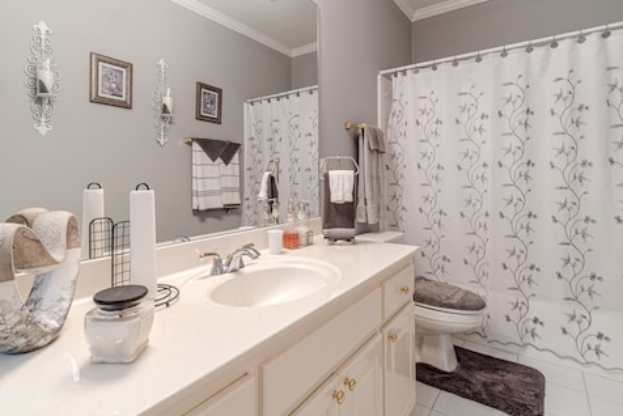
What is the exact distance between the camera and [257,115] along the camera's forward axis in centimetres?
130

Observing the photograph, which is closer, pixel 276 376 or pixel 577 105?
pixel 276 376

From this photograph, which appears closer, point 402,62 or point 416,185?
point 416,185

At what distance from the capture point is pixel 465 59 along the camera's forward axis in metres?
2.01

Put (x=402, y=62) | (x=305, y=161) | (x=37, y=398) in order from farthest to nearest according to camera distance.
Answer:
1. (x=402, y=62)
2. (x=305, y=161)
3. (x=37, y=398)

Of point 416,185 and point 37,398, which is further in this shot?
point 416,185

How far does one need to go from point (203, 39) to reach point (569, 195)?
1.97m

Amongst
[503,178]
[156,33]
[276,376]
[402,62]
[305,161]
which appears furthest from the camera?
[402,62]

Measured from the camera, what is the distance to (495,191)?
6.54 ft

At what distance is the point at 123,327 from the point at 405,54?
2.80 m

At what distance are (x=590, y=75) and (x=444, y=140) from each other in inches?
29.1

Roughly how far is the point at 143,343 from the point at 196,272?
0.48 m

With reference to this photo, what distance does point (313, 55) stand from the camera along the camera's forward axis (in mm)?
1560

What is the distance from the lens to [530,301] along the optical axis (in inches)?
78.0

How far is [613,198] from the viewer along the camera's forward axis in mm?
1752

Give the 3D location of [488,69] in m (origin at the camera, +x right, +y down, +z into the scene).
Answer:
(1.04, -0.83, 1.95)

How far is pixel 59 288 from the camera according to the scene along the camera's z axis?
60cm

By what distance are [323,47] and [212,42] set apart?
716 millimetres

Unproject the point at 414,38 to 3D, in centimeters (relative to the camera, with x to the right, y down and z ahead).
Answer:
(87, -147, 276)

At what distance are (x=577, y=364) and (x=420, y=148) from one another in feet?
4.70

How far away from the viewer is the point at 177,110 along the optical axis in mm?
989

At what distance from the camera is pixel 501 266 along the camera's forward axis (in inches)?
79.6

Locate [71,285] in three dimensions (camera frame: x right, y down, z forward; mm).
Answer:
(-477, 152, 610)
